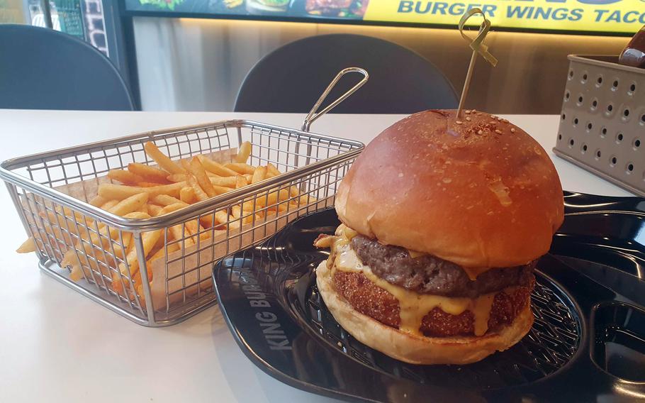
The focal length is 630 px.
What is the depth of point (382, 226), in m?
0.310
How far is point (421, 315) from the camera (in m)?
0.317
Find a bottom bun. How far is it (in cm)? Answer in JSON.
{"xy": [414, 342], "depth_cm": 30.2}
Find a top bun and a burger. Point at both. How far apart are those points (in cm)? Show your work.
Top bun: pixel (456, 191), depth ≈ 29.6 cm
Burger: pixel (441, 238), depth ≈ 29.6 cm
Difference in the image plane ≈ 2.3 cm
Depth difference = 29.6 - 29.6 = 0.0 cm
Total distance = sqrt(difference in the image plane^2 + depth difference^2) = sqrt(2.3^2 + 0.0^2) = 2.3 cm
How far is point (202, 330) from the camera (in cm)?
32.6
